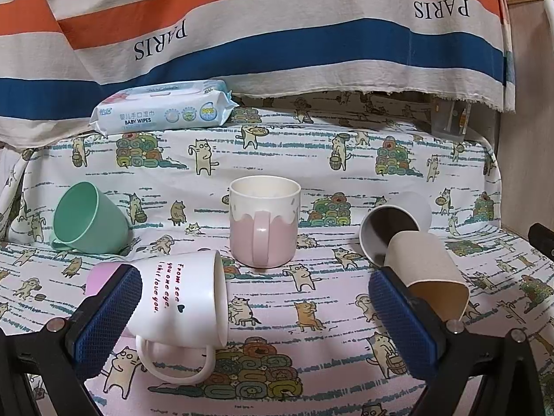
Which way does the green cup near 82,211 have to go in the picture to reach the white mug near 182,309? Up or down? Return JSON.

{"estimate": "down"}

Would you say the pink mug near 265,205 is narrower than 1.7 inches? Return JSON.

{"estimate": false}

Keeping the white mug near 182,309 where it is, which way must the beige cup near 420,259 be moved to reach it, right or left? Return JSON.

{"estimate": "left"}

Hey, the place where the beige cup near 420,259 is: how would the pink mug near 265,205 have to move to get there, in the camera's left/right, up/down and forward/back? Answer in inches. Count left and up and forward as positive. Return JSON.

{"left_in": -5.2, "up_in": -1.8, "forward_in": -3.1}

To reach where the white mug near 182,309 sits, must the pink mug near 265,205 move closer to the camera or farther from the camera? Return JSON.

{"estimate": "closer"}

